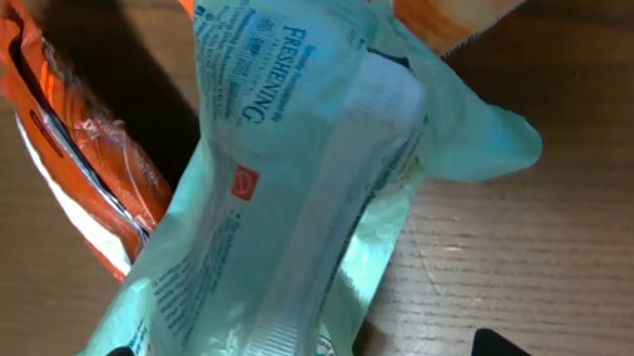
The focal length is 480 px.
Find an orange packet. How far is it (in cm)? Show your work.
Position in the image: (107, 184)
Edges: (30, 151), (96, 102)
Apparent size = √((96 - 30)² + (151 - 102)²) = 82 px
True size ≈ 2.4 cm
Distance = focal length × true size / apparent size = 480 × 2.4 / 82 = 14.0 cm
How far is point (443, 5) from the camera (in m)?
0.098
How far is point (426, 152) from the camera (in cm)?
9.2
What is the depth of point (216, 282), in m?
0.094
